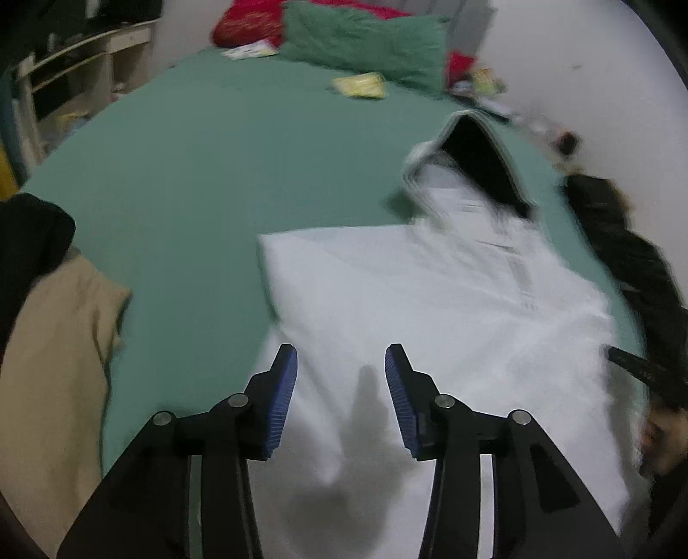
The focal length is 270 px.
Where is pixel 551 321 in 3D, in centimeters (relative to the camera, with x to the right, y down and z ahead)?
(21.7, 4.0, 20.6)

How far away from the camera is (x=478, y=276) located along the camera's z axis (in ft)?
0.690

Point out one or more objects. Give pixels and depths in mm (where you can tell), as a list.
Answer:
- green bed (180, 181): 213 mm
- white hooded jacket (430, 310): 180 mm
- yellow packet (361, 86): 467 mm
- dark garment (30, 240)
- tan garment (51, 344)
- green pillow (366, 41)

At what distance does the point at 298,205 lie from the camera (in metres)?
0.225

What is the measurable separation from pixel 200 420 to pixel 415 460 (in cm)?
11.9

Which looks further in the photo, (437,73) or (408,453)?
(437,73)

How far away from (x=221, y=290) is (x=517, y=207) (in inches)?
13.91

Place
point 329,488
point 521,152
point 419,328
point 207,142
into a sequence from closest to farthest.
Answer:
point 329,488
point 419,328
point 207,142
point 521,152

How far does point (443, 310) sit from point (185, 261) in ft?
0.625

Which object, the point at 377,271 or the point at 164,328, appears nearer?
the point at 164,328

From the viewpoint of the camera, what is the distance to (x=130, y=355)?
0.395 ft

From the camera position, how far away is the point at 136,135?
250 mm

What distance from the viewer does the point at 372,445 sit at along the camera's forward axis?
12.5cm

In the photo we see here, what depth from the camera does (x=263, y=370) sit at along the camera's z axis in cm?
14.1

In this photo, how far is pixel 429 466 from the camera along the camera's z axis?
0.395ft

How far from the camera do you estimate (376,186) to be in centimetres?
27.0

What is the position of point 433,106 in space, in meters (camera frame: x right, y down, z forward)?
(0.275, -0.520, 0.623)

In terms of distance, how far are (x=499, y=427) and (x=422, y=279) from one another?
13.9 cm
